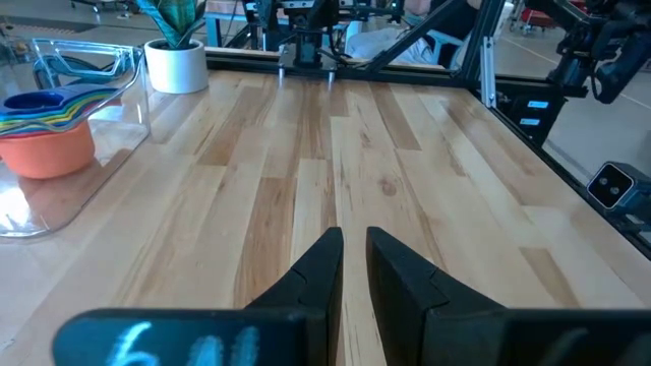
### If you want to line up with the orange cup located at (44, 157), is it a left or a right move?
left

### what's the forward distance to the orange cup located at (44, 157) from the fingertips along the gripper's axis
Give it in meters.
0.229 m

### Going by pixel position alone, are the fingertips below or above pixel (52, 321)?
above

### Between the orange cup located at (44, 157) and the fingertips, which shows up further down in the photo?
the fingertips

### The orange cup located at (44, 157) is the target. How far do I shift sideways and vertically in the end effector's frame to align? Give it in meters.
left 0.304 m, down 0.031 m

